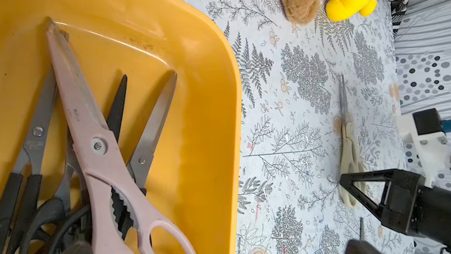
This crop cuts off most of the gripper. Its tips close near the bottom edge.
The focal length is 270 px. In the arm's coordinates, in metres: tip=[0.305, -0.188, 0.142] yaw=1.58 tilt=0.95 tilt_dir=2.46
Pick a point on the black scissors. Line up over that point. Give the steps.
Black scissors: at (3, 224)
Where the gripper would land: (109, 214)
Offset right in the image ≈ -0.051 m
Offset up in the image ≈ -0.003 m
Image right, in the arm's axes = (cos(yaw), sin(yaw)) = (cos(1.58), sin(1.58)) = (-0.009, 1.000)
Image up, in the arm's axes = (-sin(yaw), cos(yaw)) = (-1.000, -0.009)
Move = offset right × image right + offset up × image up = -0.051 × (-0.009, 1.000) + (-0.003) × (-1.000, -0.009) = (0.003, -0.051) m
New position = tip + move = (0.305, -0.188) + (0.003, -0.051) = (0.308, -0.239) m
Length of the move = √(0.003² + (-0.051)²) = 0.051 m
Lined up already (within 0.02 m)? 0.051 ≥ 0.02, so no
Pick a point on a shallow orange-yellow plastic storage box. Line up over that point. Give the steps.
Shallow orange-yellow plastic storage box: at (138, 34)
Where the gripper would land: (109, 214)
Offset right in the image ≈ 0.020 m
Offset up in the image ≈ 0.122 m
Image right, in the arm's axes = (cos(yaw), sin(yaw)) = (cos(1.58), sin(1.58)) = (-0.009, 1.000)
Image up, in the arm's axes = (-sin(yaw), cos(yaw)) = (-1.000, -0.009)
Move = offset right × image right + offset up × image up = 0.020 × (-0.009, 1.000) + 0.122 × (-1.000, -0.009) = (-0.122, 0.019) m
New position = tip + move = (0.305, -0.188) + (-0.122, 0.019) = (0.183, -0.169) m
Length of the move = √((-0.122)² + 0.019²) = 0.123 m
Lined up already (within 0.02 m)? 0.123 ≥ 0.02, so no
